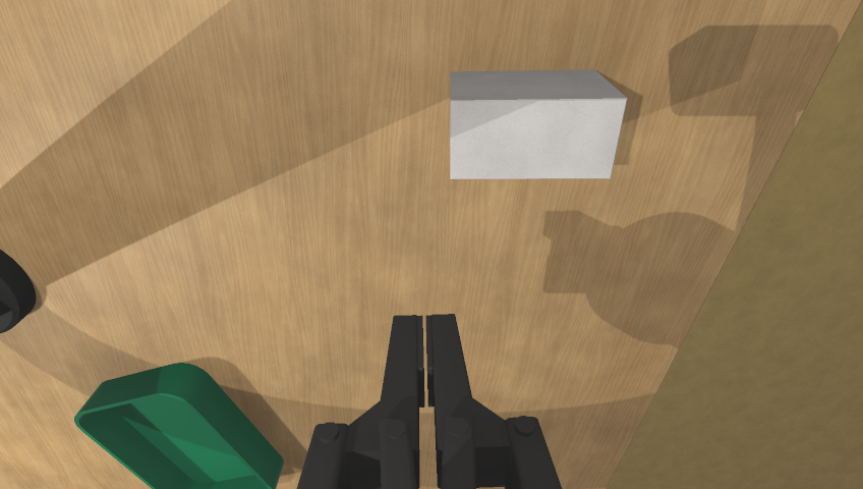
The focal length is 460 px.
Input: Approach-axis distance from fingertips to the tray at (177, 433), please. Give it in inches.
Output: 7.5
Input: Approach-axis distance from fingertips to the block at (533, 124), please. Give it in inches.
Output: 4.2
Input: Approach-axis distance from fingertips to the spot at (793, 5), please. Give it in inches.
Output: 6.2
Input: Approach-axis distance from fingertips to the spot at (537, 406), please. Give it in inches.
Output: 6.7
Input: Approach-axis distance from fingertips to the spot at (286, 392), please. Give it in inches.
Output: 7.3
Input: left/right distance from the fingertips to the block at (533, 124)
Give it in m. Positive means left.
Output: -0.055
